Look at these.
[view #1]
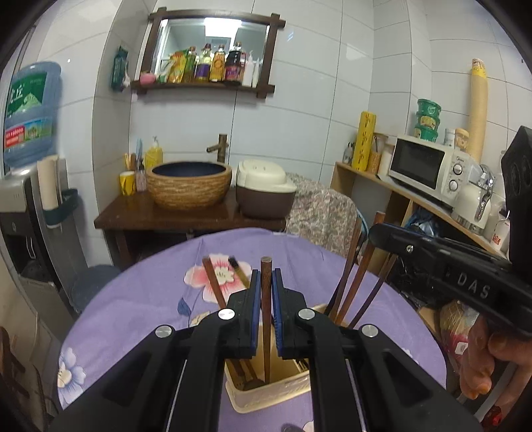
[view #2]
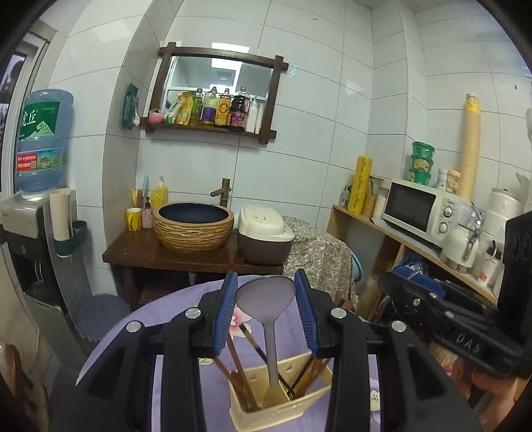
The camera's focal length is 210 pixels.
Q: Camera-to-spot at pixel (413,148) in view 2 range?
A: 87.3 cm
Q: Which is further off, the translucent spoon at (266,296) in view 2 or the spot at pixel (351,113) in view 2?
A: the spot at pixel (351,113) in view 2
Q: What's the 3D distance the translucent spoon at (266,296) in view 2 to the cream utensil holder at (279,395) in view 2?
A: 23.3 cm
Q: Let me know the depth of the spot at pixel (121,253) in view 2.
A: 69.1 cm
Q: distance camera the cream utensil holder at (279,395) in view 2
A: 22.1 cm
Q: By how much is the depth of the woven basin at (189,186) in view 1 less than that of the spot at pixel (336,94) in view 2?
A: 44.0 cm
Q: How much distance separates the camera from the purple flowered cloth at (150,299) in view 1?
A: 35.6 cm
